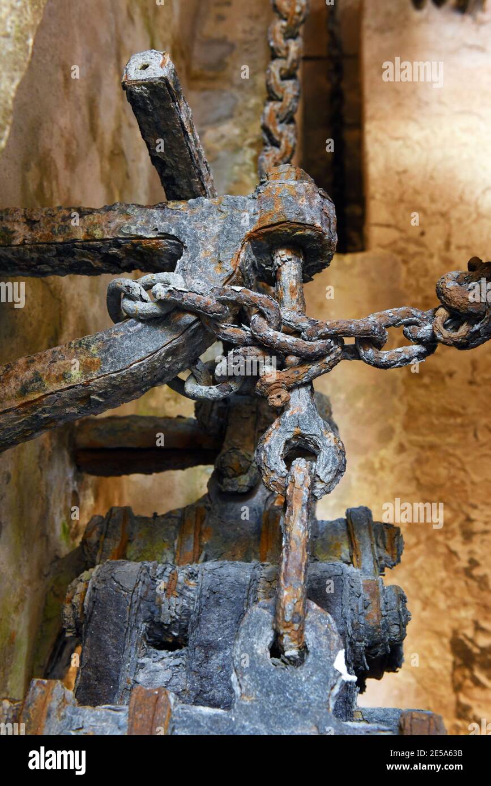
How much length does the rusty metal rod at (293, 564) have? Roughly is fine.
0.2 metres
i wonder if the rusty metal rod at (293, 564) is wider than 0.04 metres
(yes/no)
no
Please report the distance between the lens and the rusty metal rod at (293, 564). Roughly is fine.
1.4 metres
